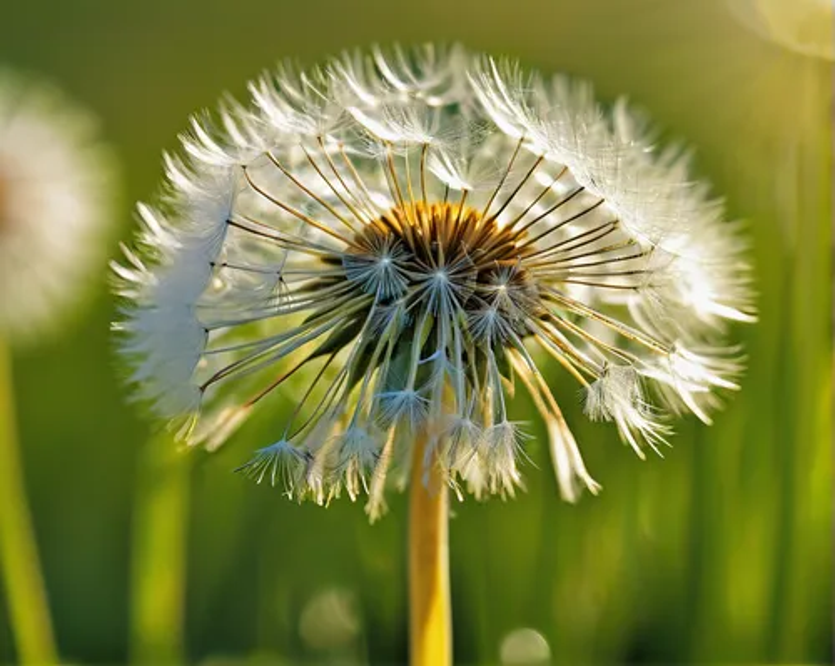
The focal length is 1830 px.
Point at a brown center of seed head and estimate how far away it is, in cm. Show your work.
Position in the image: (450, 242)
Opposite edges: (369, 224), (520, 261)
Span in the image = √((520 − 369)² + (261 − 224)²) = 155 px
True span ≈ 1.1 cm
Depth = focal length × true span / span in the image = 1830 × 1.1 / 155 = 13.0 cm
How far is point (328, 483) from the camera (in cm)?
12.3
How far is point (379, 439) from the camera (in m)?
0.13
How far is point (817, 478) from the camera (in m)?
0.17
